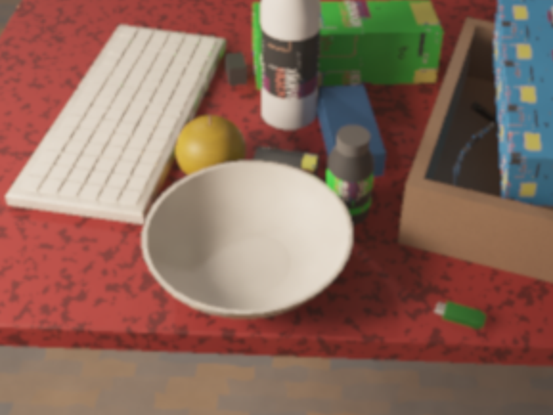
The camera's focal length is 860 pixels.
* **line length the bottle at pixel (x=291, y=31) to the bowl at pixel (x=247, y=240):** 209 millimetres.
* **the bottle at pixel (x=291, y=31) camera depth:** 838 millimetres.
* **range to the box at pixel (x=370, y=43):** 943 millimetres.
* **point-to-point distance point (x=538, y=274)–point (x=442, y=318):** 105 millimetres.
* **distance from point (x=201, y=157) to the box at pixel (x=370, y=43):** 250 millimetres.
